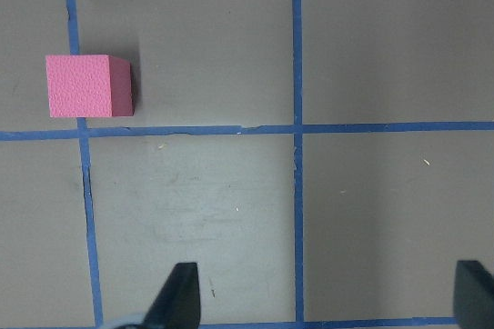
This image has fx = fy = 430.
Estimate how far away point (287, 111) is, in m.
0.476
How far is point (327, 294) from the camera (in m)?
0.512
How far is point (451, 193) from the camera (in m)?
0.495
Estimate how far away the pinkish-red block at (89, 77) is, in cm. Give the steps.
Real span ≈ 6.0 cm
Edge pixels: (89, 54), (89, 117)
Span in pixels = 117 − 54 = 63 px
Depth = focal length × real span / span in pixels = 430 × 6.0 / 63 = 41.0 cm
